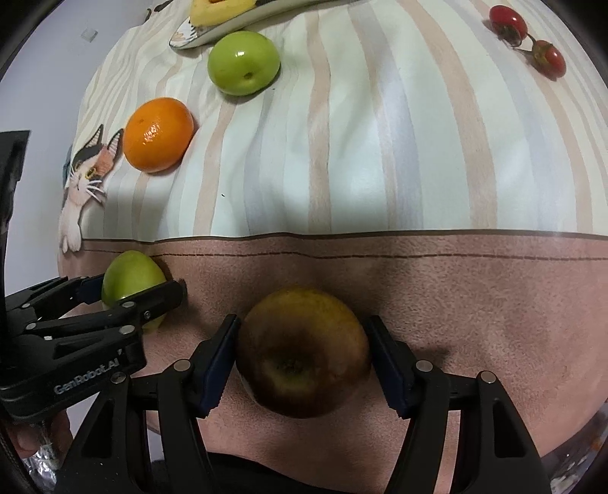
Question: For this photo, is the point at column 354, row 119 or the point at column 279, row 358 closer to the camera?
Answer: The point at column 279, row 358, I think.

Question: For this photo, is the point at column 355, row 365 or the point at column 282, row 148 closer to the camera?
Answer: The point at column 355, row 365, I think.

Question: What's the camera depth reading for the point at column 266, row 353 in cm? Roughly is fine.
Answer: The camera is 8 cm from the point at column 266, row 353.

